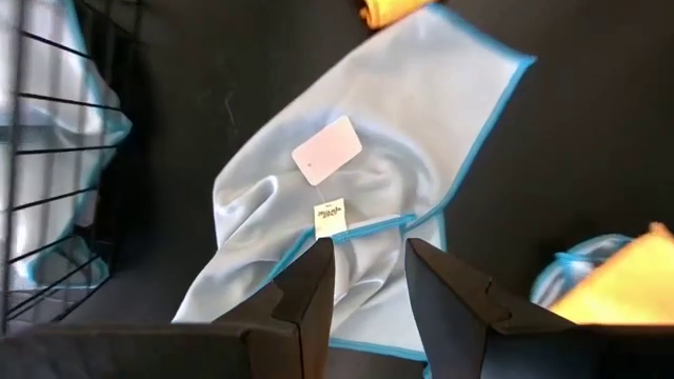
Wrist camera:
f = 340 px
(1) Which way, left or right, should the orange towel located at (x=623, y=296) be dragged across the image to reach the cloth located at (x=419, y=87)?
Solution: Left.
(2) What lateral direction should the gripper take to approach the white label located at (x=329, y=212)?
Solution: Left.
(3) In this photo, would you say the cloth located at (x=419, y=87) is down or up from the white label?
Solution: Up.
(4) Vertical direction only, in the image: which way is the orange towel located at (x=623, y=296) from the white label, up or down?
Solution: Down.
